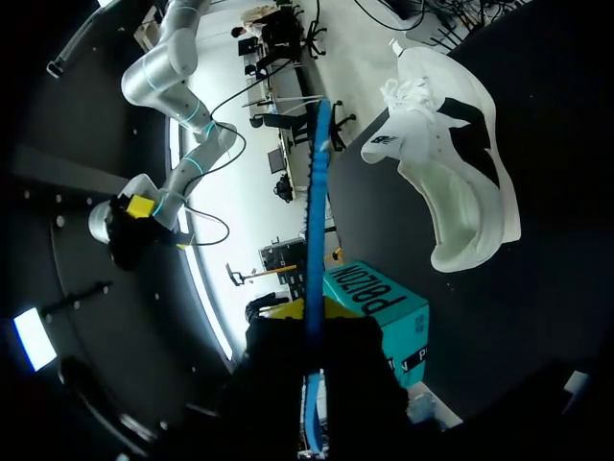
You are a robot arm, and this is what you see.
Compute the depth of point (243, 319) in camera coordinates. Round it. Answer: Estimated at 325cm.
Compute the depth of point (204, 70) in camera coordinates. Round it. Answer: Estimated at 275cm.
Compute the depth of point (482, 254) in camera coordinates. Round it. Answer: Estimated at 14cm.
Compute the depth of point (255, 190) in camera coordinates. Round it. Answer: Estimated at 314cm.
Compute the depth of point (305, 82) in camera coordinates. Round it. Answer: Estimated at 319cm.
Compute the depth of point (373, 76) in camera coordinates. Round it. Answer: Estimated at 135cm.
